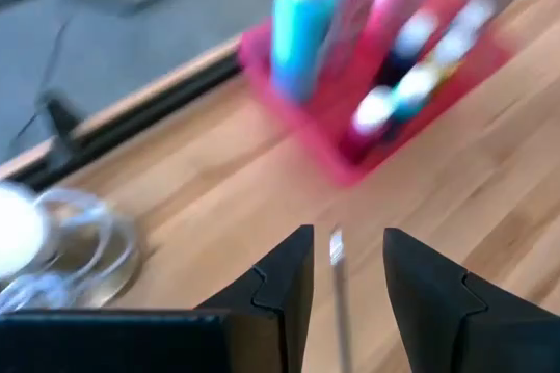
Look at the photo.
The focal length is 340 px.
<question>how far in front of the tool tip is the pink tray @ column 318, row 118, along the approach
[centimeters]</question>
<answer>29.4</answer>
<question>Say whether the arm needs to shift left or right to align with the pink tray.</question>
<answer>left</answer>
